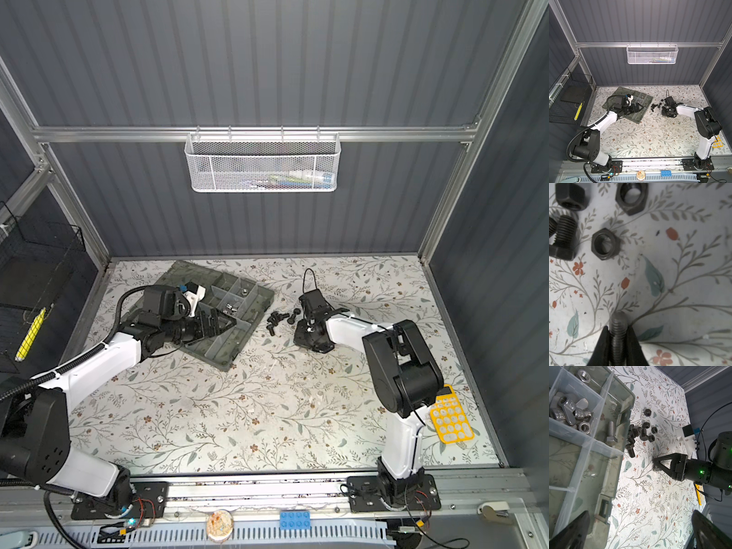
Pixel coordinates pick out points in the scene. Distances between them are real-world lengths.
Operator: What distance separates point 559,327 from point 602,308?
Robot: 6.1 cm
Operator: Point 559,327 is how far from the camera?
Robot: 10.5 cm
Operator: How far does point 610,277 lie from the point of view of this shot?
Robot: 9.1 cm
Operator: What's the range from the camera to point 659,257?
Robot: 8.6 cm
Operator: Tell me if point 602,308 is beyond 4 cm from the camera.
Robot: yep
